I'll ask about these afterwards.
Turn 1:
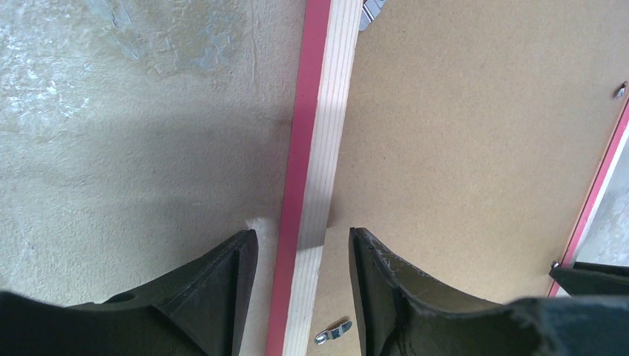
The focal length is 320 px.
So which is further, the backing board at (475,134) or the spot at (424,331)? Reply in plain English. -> The backing board at (475,134) is further.
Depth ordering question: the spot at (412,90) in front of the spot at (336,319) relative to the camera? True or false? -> true
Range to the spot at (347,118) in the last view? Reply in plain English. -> 149 millimeters, roughly.
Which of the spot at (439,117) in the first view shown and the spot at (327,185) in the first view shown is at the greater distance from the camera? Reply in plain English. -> Farther: the spot at (439,117) in the first view shown
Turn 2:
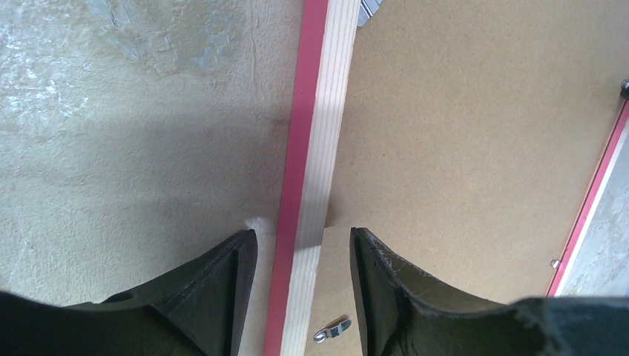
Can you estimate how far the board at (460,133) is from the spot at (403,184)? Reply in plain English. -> ~50 millimeters
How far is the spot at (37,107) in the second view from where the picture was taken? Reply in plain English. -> About 100 millimeters.
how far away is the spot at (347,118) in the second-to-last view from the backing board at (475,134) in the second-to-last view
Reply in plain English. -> I get 98 millimeters.
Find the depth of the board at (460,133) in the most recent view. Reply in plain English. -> I'd estimate 195 millimeters.
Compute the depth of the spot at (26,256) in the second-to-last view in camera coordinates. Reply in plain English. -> Close to 110 millimeters.
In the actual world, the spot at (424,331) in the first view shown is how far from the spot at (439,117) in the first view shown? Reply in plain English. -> Around 148 millimeters, point to point.
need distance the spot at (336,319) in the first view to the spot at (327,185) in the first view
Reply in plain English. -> Somewhere around 92 millimeters.
